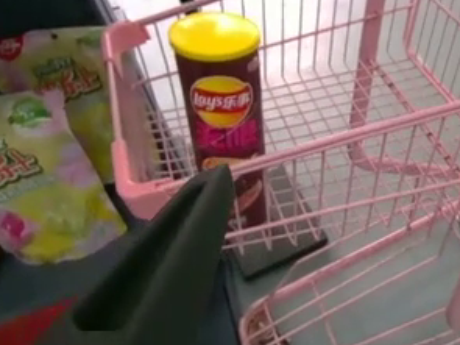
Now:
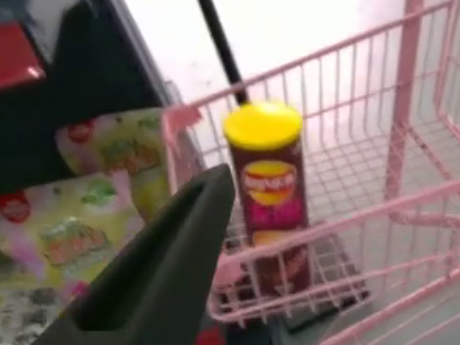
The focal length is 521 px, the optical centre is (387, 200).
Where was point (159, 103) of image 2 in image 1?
[102, 22]
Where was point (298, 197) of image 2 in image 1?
[254, 120]
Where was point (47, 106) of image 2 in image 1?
out of view
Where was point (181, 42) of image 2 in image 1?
out of view
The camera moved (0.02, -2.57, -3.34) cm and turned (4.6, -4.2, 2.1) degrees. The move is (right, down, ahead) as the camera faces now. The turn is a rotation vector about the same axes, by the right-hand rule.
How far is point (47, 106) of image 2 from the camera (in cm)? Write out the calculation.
Same point in image 1: out of view, so can't triangulate
Depth ≈ 70.7 cm
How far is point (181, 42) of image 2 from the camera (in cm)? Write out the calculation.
Same point in image 1: out of view, so can't triangulate
Depth ≈ 242.7 cm
